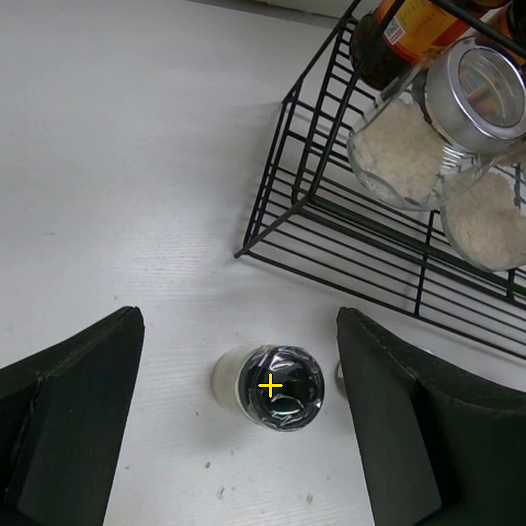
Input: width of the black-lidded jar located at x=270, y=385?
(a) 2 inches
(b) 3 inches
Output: (a) 2 inches
